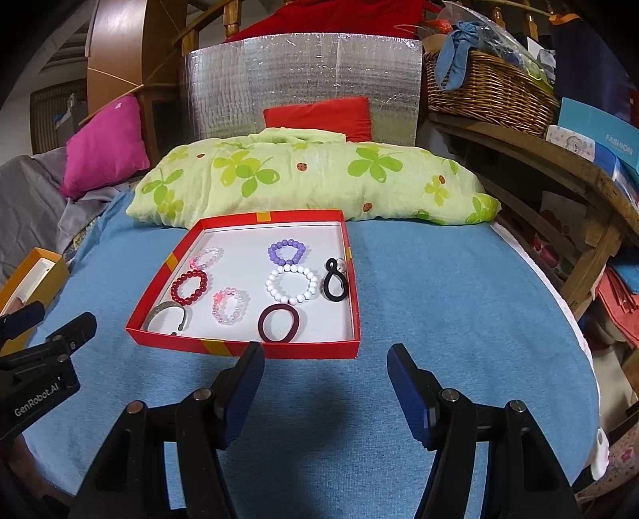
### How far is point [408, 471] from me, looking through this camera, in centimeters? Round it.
14 cm.

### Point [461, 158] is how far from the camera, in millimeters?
877 mm.

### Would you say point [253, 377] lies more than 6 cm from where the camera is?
Yes.

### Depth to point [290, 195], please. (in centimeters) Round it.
42 cm.

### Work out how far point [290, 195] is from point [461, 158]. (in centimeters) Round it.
91 cm.

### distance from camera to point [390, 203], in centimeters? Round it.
42 cm.

